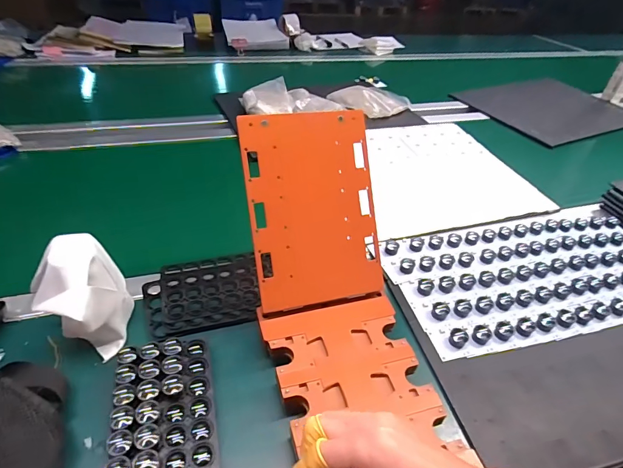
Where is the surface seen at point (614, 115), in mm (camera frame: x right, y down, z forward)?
(932, -364, 1206)

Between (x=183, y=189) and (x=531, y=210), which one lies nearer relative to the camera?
(x=531, y=210)

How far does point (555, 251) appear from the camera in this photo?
2.125 ft

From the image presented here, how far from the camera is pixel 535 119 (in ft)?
3.918

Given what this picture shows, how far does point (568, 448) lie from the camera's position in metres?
0.417

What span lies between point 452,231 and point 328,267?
0.274m

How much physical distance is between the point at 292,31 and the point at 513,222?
1.118m

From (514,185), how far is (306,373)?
24.90 inches

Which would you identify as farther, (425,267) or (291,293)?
(425,267)

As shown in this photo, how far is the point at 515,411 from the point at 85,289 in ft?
1.594

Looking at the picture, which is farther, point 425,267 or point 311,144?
point 425,267

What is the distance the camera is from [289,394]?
0.408 m

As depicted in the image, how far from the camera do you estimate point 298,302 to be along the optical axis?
480 mm

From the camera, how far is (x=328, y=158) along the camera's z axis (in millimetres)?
489

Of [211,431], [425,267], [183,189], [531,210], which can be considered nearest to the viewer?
[211,431]

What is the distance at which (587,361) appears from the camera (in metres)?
0.496

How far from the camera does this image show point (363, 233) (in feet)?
1.646

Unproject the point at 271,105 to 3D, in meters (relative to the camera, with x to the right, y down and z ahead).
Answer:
(-0.092, -0.297, 0.907)

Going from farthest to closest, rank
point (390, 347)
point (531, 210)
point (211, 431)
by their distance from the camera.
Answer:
1. point (531, 210)
2. point (390, 347)
3. point (211, 431)

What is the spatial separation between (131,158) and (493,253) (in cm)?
86.2

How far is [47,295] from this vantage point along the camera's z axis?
405 millimetres

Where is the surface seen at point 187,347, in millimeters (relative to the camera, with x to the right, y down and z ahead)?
(-143, 131, 450)

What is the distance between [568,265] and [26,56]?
1.469m
